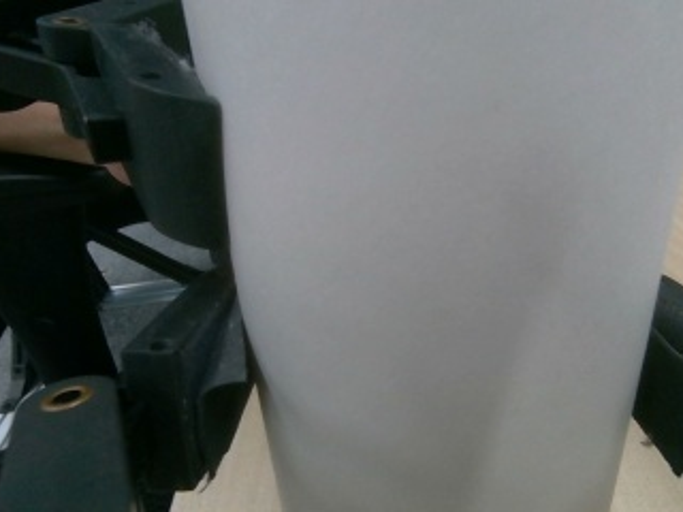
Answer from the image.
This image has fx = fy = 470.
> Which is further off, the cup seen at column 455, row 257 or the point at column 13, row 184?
The point at column 13, row 184
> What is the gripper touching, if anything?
apparently the smooth, pale grey object
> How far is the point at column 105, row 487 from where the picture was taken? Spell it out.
Two inches
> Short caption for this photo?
Close-up from a black robot gripper
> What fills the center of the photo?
a smooth, pale grey, cup-like object
